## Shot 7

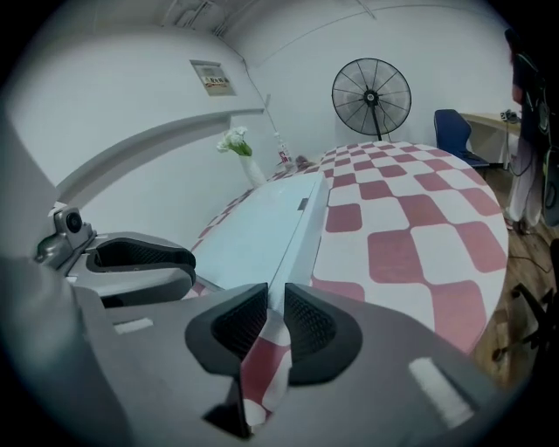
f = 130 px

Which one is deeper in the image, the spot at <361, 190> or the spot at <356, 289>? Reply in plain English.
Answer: It would be the spot at <361, 190>.
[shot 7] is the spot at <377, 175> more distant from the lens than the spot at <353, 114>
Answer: Nope.
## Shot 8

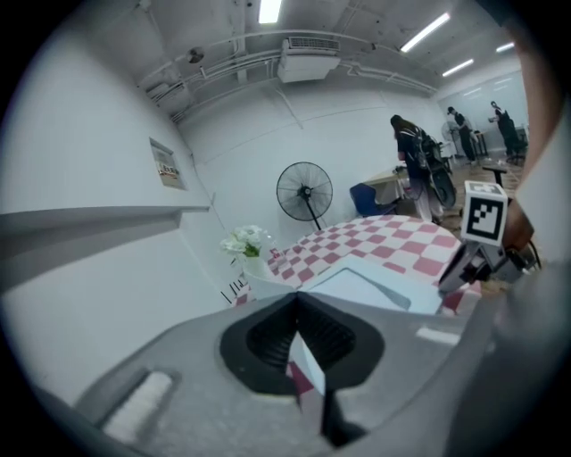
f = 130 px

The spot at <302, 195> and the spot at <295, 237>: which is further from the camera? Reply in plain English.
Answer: Farther: the spot at <295, 237>
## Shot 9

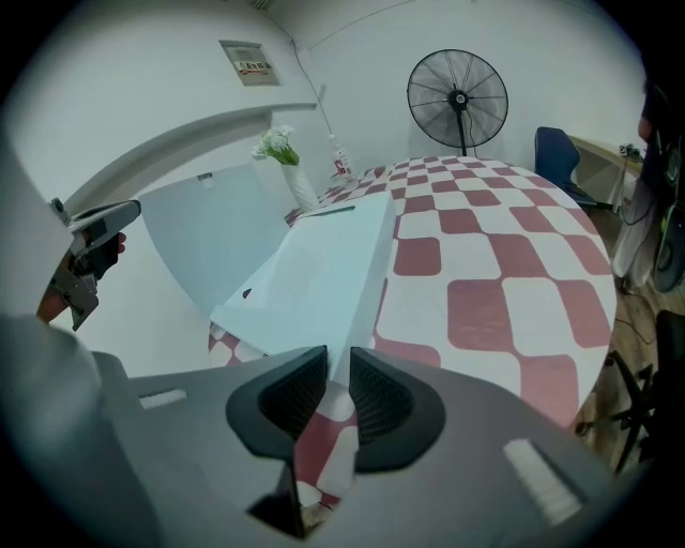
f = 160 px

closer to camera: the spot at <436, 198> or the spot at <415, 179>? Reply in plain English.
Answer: I'd say the spot at <436, 198>.
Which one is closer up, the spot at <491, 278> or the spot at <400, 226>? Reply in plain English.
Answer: That's the spot at <491, 278>.
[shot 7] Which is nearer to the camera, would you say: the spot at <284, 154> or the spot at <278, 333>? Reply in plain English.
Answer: Going with the spot at <278, 333>.
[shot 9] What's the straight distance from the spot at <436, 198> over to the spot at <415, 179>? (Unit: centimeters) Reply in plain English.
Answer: That's roughly 17.5 cm.
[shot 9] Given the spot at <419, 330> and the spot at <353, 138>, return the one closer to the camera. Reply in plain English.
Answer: It looks like the spot at <419, 330> is nearer.
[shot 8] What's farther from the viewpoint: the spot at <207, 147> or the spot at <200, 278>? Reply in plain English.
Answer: The spot at <207, 147> is further away.
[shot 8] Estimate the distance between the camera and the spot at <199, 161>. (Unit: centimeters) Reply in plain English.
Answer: The depth is 160.5 cm.
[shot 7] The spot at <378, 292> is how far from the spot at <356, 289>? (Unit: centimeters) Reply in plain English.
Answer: Looks like 2.4 cm.
